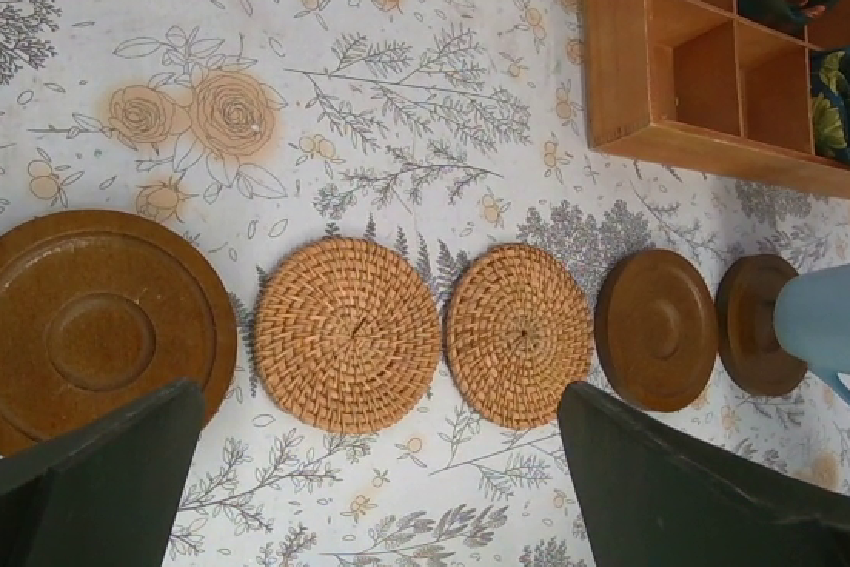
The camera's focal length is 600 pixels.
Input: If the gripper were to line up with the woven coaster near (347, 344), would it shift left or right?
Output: left
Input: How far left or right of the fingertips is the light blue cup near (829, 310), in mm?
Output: right 289 millimetres
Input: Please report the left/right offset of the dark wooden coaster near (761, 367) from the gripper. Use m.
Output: right 0.279 metres
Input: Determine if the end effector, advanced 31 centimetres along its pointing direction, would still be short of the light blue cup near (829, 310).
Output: no
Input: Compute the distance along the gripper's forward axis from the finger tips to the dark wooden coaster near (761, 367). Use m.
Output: ~0.174 metres
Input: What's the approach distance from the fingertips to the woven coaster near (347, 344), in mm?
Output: ~98 millimetres
